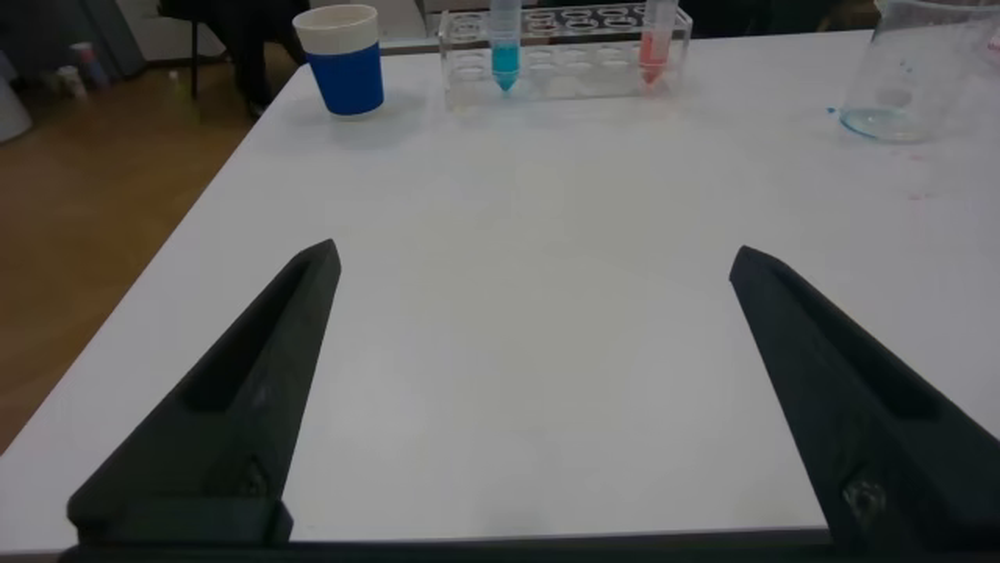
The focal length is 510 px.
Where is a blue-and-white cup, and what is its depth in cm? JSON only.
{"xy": [335, 28], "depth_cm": 43.5}
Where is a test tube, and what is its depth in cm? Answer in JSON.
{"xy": [502, 38], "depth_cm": 47.8}
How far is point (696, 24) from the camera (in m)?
1.024
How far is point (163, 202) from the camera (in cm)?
175.1
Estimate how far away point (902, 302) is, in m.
0.294
